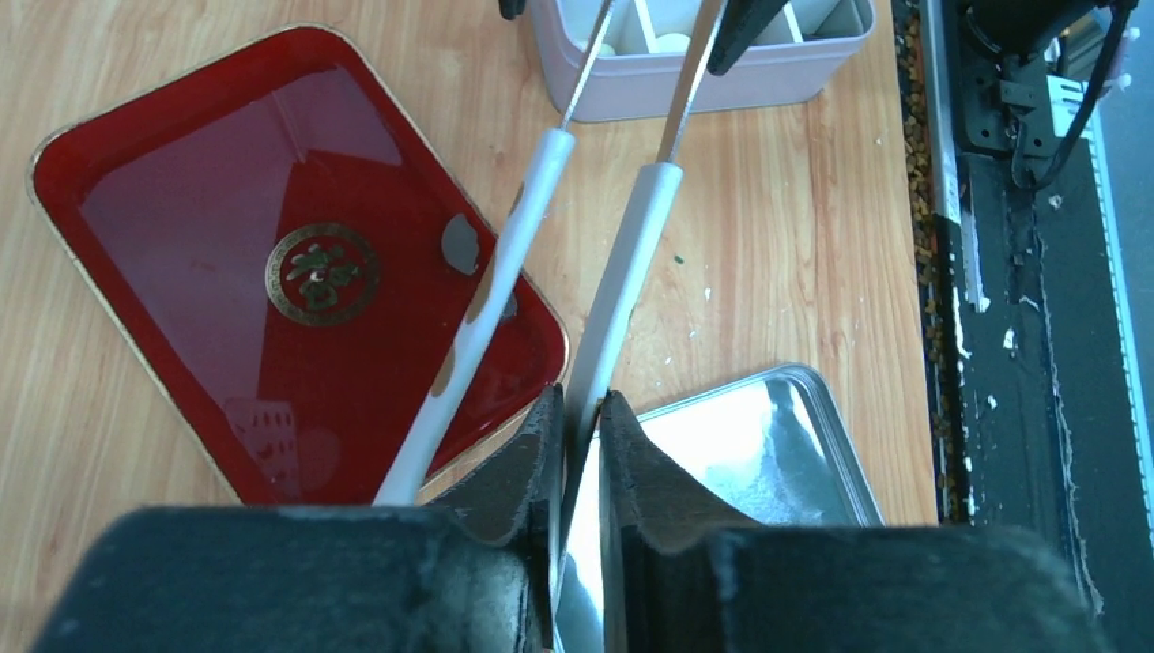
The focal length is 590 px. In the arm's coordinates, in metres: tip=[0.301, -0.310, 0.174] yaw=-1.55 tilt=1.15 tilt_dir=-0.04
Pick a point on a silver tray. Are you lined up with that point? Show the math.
Silver tray: pixel (755, 436)
Spot straight below the gripper: (544, 443)
Gap right in the picture ≈ 0.115 m
Gap up in the picture ≈ 0.006 m
Picture right, in the arm's axes = (cos(yaw), sin(yaw)) = (cos(-1.55), sin(-1.55)) = (0.021, -1.000)
Picture up, in the arm's axes = (-sin(yaw), cos(yaw)) = (1.000, 0.021)
Move = gap right * picture right + gap up * picture up = 0.115 * (0.021, -1.000) + 0.006 * (1.000, 0.021) = (0.008, -0.115) m
Target = tip + move = (0.301, -0.310) + (0.008, -0.115) = (0.309, -0.425) m
Length of the move = sqrt(0.008^2 + (-0.115)^2) = 0.115 m
Lined up (within 0.02 m)? 0.115 >= 0.02, so no
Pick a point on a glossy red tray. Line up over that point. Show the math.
Glossy red tray: pixel (251, 200)
Spot straight below the gripper: (544, 443)
Gap right in the picture ≈ -0.157 m
Gap up in the picture ≈ 0.120 m
Picture right, in the arm's axes = (cos(yaw), sin(yaw)) = (cos(-1.55), sin(-1.55)) = (0.021, -1.000)
Picture up, in the arm's axes = (-sin(yaw), cos(yaw)) = (1.000, 0.021)
Move = gap right * picture right + gap up * picture up = -0.157 * (0.021, -1.000) + 0.120 * (1.000, 0.021) = (0.117, 0.160) m
Target = tip + move = (0.301, -0.310) + (0.117, 0.160) = (0.418, -0.150) m
Length of the move = sqrt(0.117^2 + 0.160^2) = 0.198 m
Lined up already (within 0.02 m)? 0.198 >= 0.02, so no
